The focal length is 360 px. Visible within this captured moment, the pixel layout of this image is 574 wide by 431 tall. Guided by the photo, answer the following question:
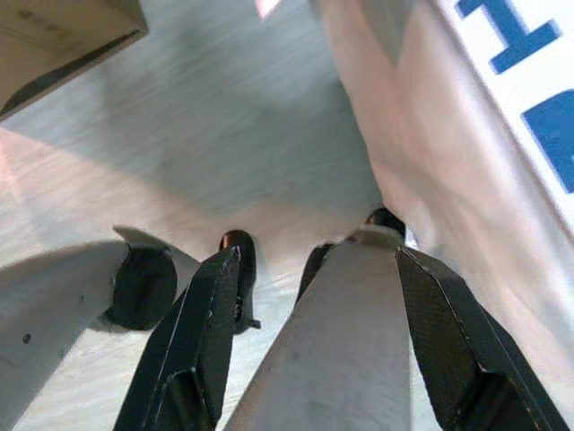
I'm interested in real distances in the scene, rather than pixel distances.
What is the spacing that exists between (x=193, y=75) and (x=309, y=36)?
8.91 inches

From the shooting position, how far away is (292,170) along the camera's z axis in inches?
24.70

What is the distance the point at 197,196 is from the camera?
0.67 meters

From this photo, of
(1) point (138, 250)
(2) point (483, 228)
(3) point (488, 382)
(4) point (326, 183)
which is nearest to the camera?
(3) point (488, 382)

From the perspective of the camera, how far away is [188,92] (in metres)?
0.68

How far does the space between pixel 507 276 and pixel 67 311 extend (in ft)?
0.94

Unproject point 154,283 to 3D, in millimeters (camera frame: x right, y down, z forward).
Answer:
(-132, 72, 358)

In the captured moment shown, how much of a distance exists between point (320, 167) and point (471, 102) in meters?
0.46

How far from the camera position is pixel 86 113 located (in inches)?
29.66

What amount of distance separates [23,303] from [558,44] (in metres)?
0.31

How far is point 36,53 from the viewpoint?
1.981 feet

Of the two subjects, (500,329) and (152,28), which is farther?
(152,28)

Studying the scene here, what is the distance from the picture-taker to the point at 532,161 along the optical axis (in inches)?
5.42

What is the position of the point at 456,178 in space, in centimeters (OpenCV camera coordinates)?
(8.7, -1.6, 18.6)

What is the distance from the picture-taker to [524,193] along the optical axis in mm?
145

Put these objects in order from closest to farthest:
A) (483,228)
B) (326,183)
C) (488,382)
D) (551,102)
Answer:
(488,382), (551,102), (483,228), (326,183)

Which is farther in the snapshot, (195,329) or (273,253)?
(273,253)

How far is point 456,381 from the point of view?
0.08 m

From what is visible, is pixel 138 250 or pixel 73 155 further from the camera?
pixel 73 155

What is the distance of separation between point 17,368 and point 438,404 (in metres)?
0.24

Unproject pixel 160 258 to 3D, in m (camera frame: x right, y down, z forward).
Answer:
(-0.130, 0.049, 0.369)

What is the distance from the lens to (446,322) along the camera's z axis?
81 mm

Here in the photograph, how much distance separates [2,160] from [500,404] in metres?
1.05
